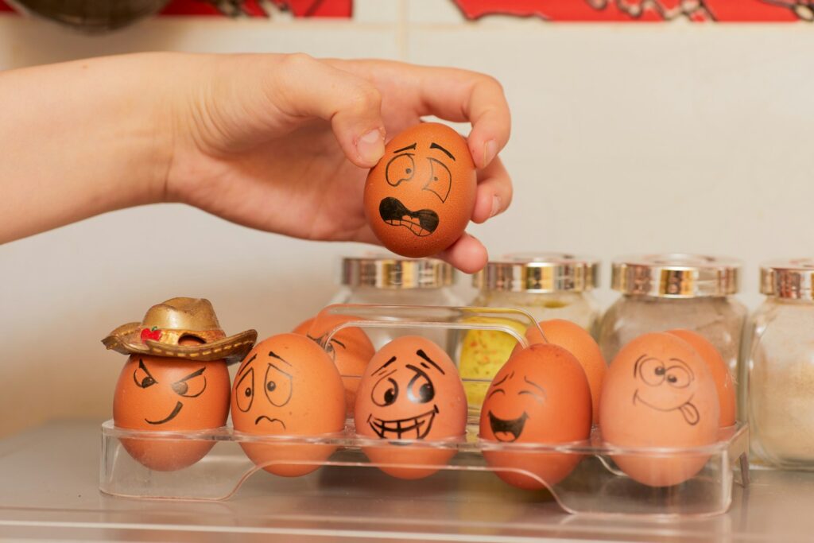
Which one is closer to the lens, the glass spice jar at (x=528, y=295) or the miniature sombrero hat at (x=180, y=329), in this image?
The miniature sombrero hat sits closer.
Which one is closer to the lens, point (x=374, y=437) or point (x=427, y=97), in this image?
Point (x=374, y=437) sits closer.
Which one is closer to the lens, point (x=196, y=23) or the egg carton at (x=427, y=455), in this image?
The egg carton at (x=427, y=455) sits closer.
